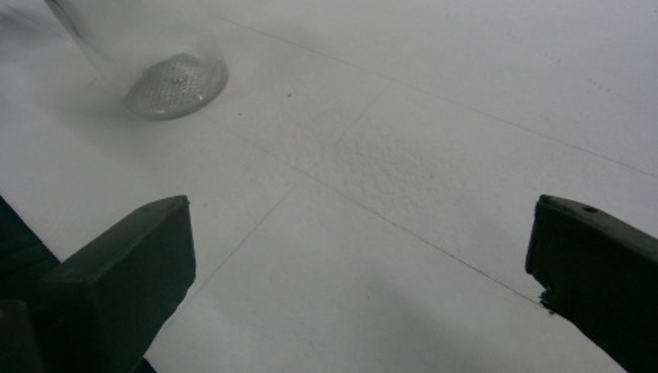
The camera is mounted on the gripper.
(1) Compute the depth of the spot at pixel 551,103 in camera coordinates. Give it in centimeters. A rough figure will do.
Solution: 21
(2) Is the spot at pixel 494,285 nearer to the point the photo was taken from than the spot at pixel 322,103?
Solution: yes
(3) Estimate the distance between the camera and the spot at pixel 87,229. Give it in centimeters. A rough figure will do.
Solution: 18
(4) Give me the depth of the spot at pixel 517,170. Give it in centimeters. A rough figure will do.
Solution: 18
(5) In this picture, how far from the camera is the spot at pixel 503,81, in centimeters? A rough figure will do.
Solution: 22
